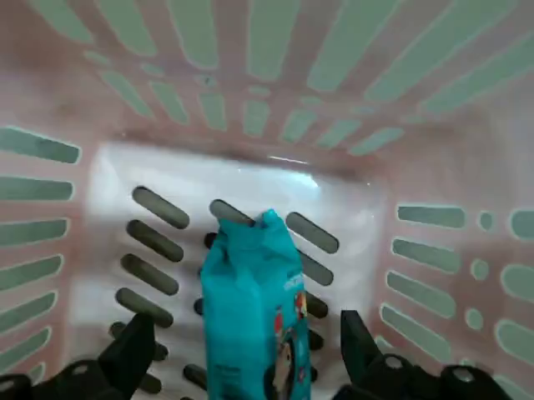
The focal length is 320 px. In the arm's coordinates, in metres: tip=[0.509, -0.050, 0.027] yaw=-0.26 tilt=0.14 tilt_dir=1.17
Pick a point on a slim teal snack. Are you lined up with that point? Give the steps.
Slim teal snack: pixel (249, 321)
Spot straight below the gripper: (250, 314)
Error right in the image ≈ 0.001 m
Error up in the image ≈ 0.007 m (as if seen from straight overhead; perspective puts the point's pixel below the landing spot)
Image right, in the arm's axes = (cos(yaw), sin(yaw)) = (cos(-0.26), sin(-0.26)) = (0.966, -0.257)
Image up, in the arm's axes = (-sin(yaw), cos(yaw)) = (0.257, 0.966)
Move = error right × image right + error up × image up = 0.001 × (0.966, -0.257) + 0.007 × (0.257, 0.966) = (0.003, 0.007) m
Target = tip + move = (0.509, -0.050) + (0.003, 0.007) = (0.512, -0.043) m
Distance to move = √(0.003² + 0.007²) = 0.008 m
Lined up (within 0.02 m)? 0.008 < 0.02, so yes
